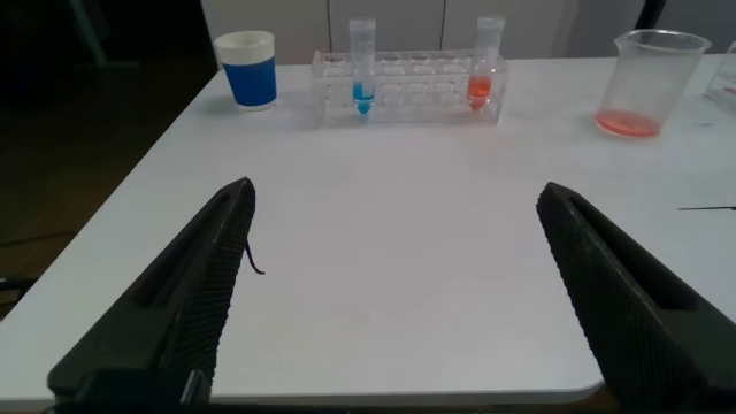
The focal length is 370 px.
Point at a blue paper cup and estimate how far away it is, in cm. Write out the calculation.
Position in the image: (246, 51)
Edges: (243, 31), (247, 109)
Size in pixels = sqrt((247 - 243)**2 + (109 - 31)**2) = 78 px
Real size ~ 10.7 cm
Distance = focal length * real size / size in pixels = 370 * 10.7 / 78 = 50.8 cm
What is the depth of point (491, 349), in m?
0.243
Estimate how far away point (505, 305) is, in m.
0.269
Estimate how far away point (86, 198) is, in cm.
166.5
